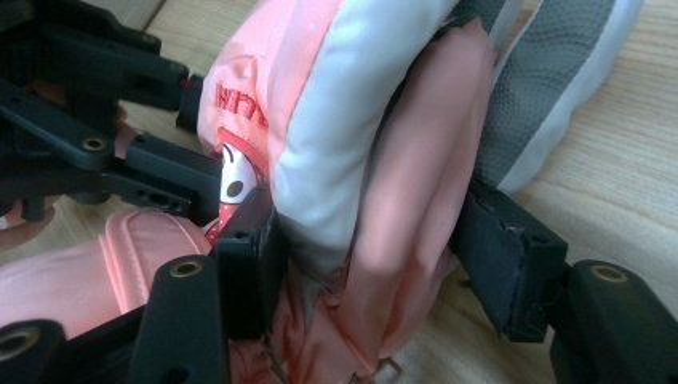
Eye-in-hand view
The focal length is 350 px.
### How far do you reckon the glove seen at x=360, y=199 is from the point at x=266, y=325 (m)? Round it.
0.03

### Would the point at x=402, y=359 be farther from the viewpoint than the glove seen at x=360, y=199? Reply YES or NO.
YES

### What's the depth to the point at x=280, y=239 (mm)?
81

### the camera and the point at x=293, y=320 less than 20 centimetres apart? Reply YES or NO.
YES

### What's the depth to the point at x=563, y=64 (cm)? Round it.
9

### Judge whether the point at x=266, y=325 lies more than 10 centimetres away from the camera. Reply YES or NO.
NO

